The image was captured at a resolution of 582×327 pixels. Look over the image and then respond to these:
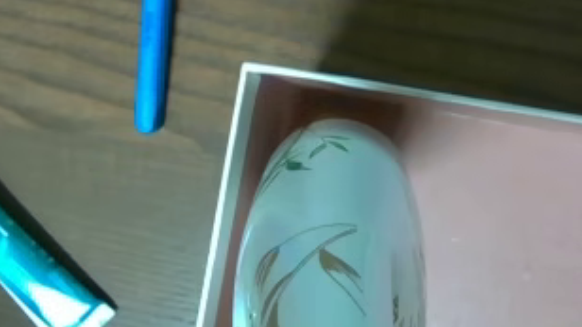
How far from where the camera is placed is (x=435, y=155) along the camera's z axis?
25.6 cm

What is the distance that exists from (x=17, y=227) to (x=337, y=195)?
0.24 m

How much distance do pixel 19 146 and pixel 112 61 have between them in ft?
0.21

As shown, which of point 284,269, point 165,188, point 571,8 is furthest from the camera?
point 165,188

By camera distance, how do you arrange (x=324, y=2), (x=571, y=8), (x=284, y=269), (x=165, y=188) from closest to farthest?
(x=284, y=269) → (x=571, y=8) → (x=324, y=2) → (x=165, y=188)

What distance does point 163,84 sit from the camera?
0.911 feet

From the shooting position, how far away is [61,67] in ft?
0.97

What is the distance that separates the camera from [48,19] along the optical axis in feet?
0.97

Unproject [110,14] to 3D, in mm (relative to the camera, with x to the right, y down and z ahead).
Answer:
(-83, -69, 289)

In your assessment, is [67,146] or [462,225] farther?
[67,146]

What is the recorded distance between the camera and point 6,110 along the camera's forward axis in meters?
0.30

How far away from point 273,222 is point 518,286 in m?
0.18

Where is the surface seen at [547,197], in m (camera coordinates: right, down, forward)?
(0.106, 0.014, 0.246)

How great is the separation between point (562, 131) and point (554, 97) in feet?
0.05

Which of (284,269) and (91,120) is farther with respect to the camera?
(91,120)

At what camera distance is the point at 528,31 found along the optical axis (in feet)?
0.81

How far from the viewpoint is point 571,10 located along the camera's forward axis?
24.2 cm

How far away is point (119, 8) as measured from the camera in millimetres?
288

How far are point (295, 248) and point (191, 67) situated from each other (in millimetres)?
201

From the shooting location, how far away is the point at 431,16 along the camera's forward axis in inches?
10.03

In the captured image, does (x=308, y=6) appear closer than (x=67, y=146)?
Yes

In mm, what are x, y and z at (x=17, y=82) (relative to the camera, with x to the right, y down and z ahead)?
(-131, -39, 302)
